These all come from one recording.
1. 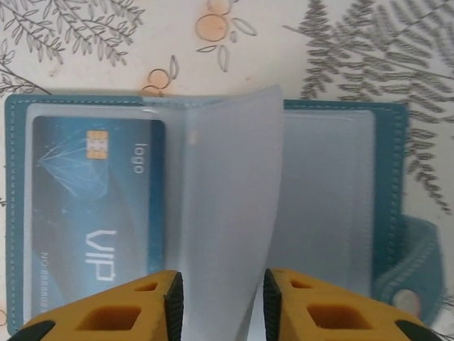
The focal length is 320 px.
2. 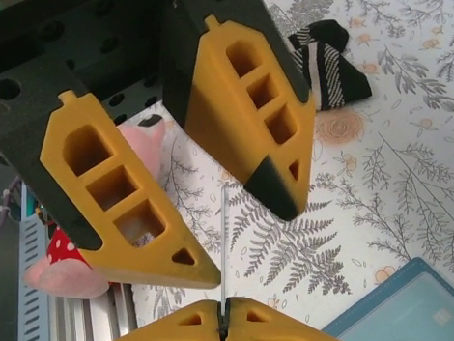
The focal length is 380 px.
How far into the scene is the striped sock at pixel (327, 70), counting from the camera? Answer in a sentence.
Along the camera's viewing axis, the striped sock at pixel (327, 70) is 40.6 centimetres out.
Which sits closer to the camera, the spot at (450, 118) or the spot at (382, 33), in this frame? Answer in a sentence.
Weighing the spot at (450, 118) against the spot at (382, 33) for camera distance, the nearer is the spot at (450, 118).
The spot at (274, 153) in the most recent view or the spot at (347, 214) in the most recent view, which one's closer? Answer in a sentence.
When the spot at (347, 214) in the most recent view and the spot at (274, 153) in the most recent view are compared by distance to the camera, the closer is the spot at (274, 153) in the most recent view.
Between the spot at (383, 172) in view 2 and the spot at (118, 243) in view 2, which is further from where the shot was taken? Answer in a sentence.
Looking at the spot at (118, 243) in view 2 and the spot at (383, 172) in view 2, the one further back is the spot at (383, 172) in view 2.
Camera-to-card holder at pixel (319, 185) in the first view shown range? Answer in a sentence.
By my estimate, the card holder at pixel (319, 185) in the first view shown is 12.3 centimetres from the camera.
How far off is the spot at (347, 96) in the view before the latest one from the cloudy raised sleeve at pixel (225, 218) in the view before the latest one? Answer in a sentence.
Going straight from the cloudy raised sleeve at pixel (225, 218) in the view before the latest one to the spot at (347, 96) in the view before the latest one covers 6.7 centimetres.
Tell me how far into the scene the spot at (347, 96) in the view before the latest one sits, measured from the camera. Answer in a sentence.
The camera depth at the spot at (347, 96) in the view before the latest one is 12.6 centimetres.
